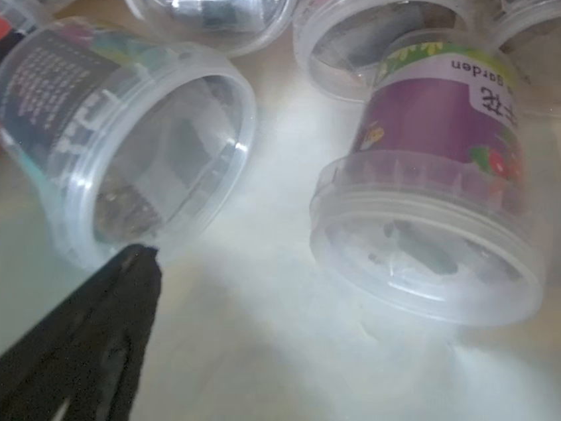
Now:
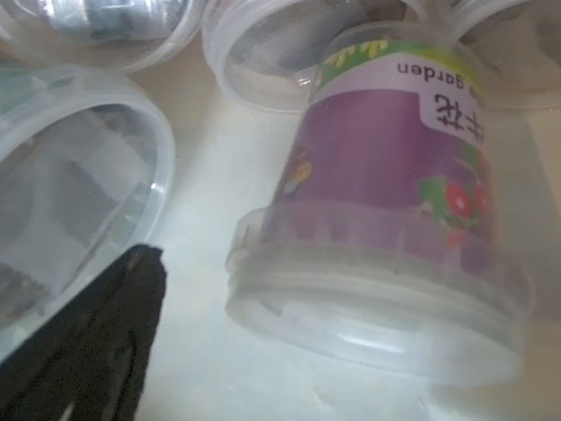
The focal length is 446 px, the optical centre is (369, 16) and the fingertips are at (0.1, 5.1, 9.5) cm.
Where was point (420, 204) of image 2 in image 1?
[469, 163]
